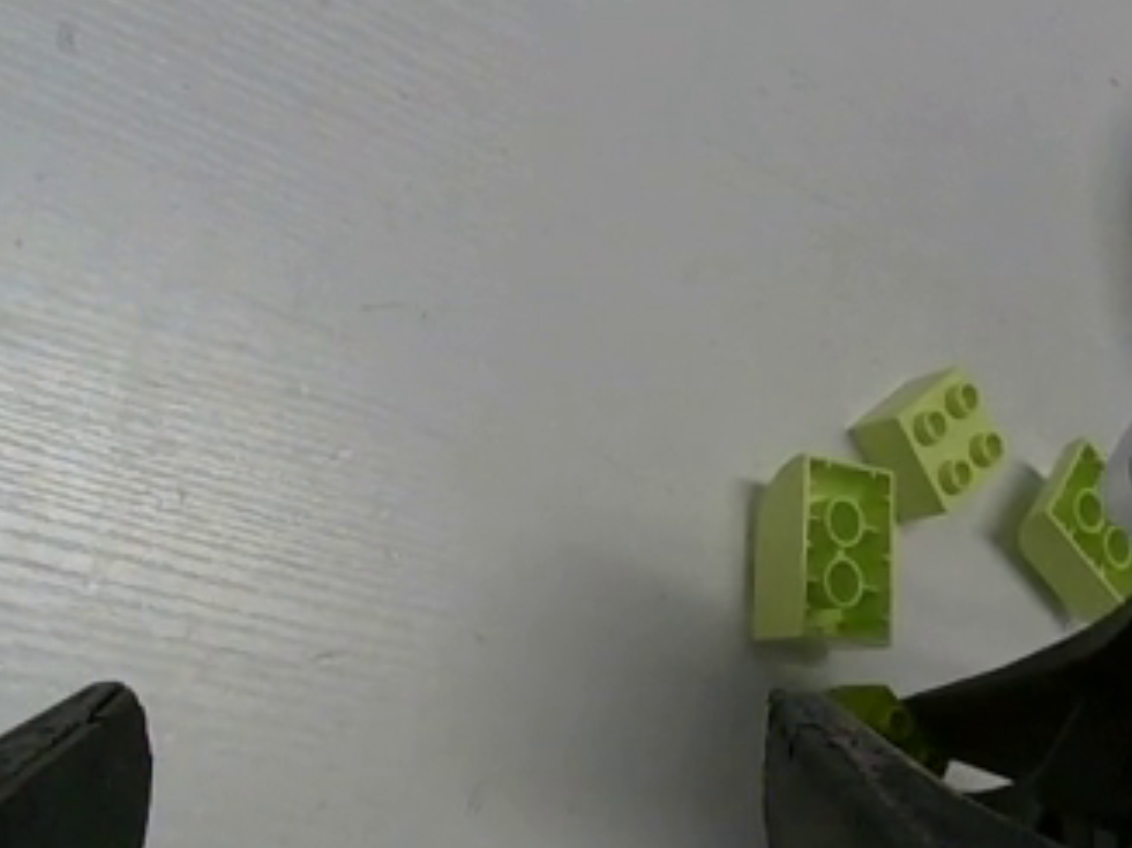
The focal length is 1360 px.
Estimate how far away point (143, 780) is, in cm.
15.0
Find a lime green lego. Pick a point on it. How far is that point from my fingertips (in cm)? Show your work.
Where the fingertips would meet: pixel (451, 720), depth ~ 14.9 cm
Lime green lego: pixel (822, 586), depth ~ 34.9 cm
Forward = object depth - fingertip depth = 34.9 - 14.9 = 20.0 cm
Right of the fingertips ~ 8.8 cm
Down from the fingertips ~ -1.2 cm
Straight-line distance = sqrt(forward**2 + right**2 + down**2) = sqrt(20.0**2 + 8.8**2 + (-1.2)**2) = 21.9 cm
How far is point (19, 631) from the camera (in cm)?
27.2
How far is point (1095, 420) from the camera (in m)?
0.442
